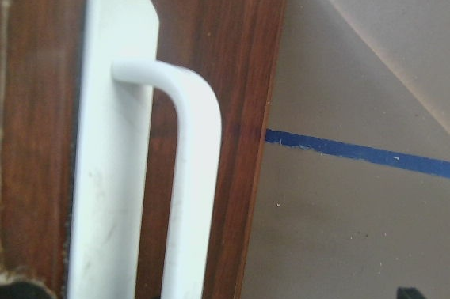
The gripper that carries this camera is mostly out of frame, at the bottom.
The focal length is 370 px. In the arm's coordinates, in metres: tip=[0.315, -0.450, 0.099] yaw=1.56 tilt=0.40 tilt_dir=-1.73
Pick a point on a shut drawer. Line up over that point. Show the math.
Shut drawer: pixel (238, 92)
Going straight down, the gripper lands at: (329, 243)
Gap right in the picture ~ -0.038 m
Gap up in the picture ~ 0.098 m
Picture right, in the arm's axes = (cos(yaw), sin(yaw)) = (cos(1.56), sin(1.56)) = (0.011, 1.000)
Picture up, in the arm's axes = (-sin(yaw), cos(yaw)) = (-1.000, 0.011)
Move = gap right * picture right + gap up * picture up = -0.038 * (0.011, 1.000) + 0.098 * (-1.000, 0.011) = (-0.098, -0.037) m
Target = tip + move = (0.315, -0.450) + (-0.098, -0.037) = (0.217, -0.487) m
Length of the move = sqrt((-0.098)**2 + (-0.037)**2) = 0.105 m
Already lined up (within 0.02 m)? 0.105 >= 0.02, so no
